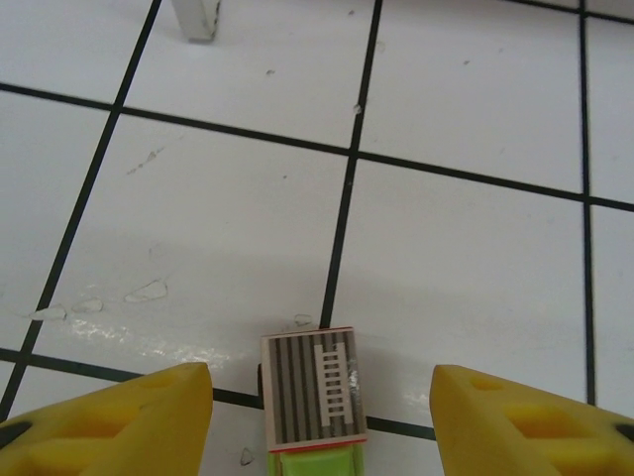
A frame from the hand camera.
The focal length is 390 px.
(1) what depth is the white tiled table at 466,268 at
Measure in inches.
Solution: 6.0 in.
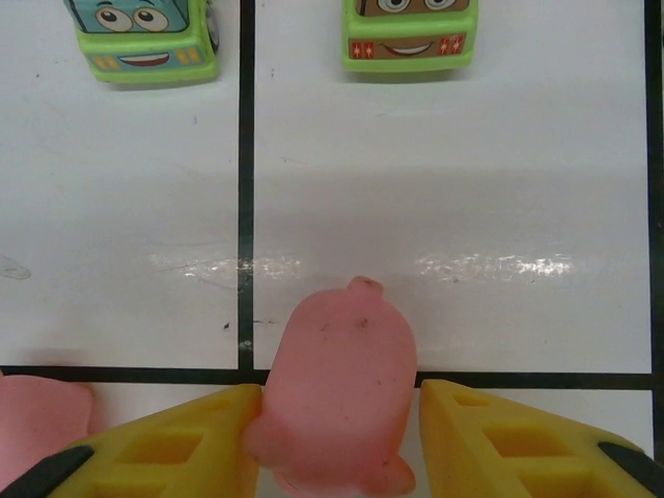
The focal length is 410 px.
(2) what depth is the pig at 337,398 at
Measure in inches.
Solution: 3.1 in.
